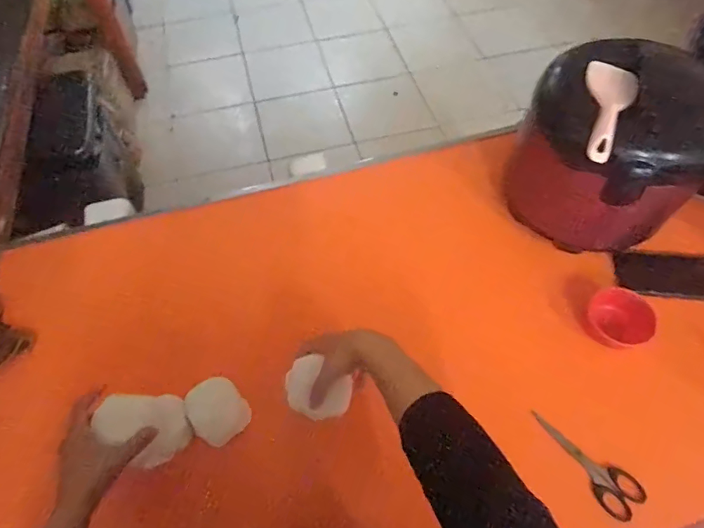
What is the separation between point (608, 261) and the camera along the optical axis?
2.537ft

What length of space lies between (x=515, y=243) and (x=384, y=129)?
5.403 feet

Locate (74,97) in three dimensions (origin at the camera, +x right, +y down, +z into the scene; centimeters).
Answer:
(-80.5, -48.4, 131.4)

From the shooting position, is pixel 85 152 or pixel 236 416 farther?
pixel 85 152

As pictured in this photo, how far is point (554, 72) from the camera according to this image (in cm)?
70.2

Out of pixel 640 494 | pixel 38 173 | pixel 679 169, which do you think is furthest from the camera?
pixel 38 173

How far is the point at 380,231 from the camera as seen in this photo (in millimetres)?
928

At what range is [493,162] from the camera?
2.664 ft

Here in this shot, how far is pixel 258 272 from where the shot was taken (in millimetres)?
952

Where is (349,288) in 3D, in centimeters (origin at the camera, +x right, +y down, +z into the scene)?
(-0.7, 5.0, 96.0)

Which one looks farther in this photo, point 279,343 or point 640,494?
point 279,343

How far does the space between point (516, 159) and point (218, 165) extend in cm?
186.0

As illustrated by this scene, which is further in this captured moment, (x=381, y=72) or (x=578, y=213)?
(x=381, y=72)

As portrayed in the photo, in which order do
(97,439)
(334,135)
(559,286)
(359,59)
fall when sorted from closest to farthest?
(97,439)
(559,286)
(334,135)
(359,59)

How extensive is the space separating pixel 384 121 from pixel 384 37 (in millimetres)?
492

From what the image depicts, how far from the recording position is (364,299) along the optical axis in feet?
3.167

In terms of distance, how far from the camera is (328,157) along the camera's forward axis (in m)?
2.240

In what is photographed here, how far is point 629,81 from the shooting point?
24.93 inches

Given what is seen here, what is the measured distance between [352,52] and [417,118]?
0.559 meters

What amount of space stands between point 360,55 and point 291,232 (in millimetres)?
1875

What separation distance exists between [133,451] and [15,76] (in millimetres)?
802

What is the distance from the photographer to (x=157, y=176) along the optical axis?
2.265m

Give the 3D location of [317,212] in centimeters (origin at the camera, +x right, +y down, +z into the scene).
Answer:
(-7.0, -10.3, 92.4)
